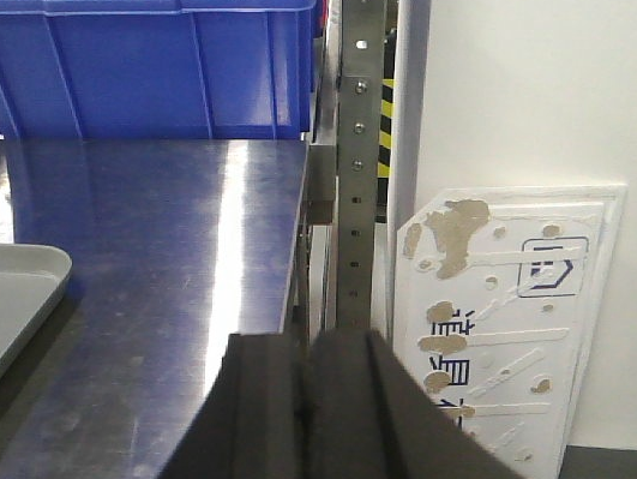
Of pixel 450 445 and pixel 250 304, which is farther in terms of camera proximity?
pixel 250 304

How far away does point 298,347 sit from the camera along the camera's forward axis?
10.5cm

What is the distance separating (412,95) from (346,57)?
158 millimetres

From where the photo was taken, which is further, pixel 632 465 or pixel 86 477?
pixel 632 465

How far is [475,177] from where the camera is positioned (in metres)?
0.812

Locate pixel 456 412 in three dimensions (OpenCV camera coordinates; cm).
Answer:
(22.7, 28.5, 100.5)

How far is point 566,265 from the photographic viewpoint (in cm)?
87.1

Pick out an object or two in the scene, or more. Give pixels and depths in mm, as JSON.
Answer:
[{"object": "white wall panel", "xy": [514, 304], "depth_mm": 900}]

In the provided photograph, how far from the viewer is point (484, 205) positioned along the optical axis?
82.3 cm

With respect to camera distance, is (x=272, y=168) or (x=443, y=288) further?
(x=443, y=288)

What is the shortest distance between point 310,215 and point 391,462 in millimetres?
570

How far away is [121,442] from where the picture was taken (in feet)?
0.899

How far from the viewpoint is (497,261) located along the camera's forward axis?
0.863m

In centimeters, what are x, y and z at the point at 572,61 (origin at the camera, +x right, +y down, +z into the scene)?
(31.1, -21.8, 72.9)

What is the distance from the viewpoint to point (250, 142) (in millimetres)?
581

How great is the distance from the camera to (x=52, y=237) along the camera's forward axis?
1.413 feet

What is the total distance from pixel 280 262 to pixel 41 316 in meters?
0.149

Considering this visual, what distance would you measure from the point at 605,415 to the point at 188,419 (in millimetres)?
964
